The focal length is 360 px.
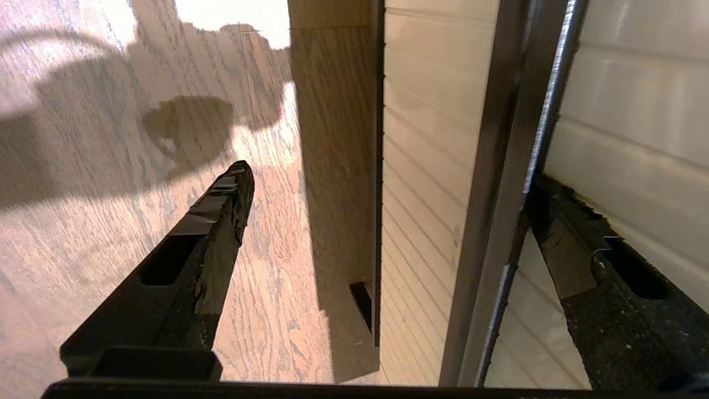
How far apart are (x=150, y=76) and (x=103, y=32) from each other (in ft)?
0.143

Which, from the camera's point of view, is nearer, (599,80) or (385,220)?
(599,80)

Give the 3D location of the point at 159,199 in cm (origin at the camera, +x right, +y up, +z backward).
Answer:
(-20.1, 0.3, -36.2)

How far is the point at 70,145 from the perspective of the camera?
0.312 meters

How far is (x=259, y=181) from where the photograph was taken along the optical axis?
1.275 feet

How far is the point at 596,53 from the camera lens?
3.97 inches

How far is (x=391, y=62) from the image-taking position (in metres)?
0.239

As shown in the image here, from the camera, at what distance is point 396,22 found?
22.3 cm

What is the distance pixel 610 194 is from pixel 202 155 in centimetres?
34.1

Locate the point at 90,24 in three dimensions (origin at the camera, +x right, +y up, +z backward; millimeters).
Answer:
(-209, 139, -277)

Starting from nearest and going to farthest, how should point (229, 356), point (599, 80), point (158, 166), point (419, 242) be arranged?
point (599, 80) → point (419, 242) → point (158, 166) → point (229, 356)

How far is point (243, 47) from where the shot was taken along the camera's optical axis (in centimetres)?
32.0

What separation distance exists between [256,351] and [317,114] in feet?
1.154

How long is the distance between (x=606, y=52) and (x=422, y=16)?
0.113 meters

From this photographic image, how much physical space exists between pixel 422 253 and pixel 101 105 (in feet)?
0.971

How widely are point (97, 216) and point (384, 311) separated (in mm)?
298

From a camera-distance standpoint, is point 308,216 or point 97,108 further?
point 308,216

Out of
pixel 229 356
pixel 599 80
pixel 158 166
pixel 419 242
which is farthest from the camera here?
pixel 229 356

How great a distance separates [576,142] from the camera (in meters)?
0.112

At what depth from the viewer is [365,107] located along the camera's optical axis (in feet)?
1.267

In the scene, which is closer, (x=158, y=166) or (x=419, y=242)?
(x=419, y=242)

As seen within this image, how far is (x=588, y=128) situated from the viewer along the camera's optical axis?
0.108 meters

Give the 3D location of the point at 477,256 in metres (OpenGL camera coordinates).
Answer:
(0.050, -0.023, -0.150)
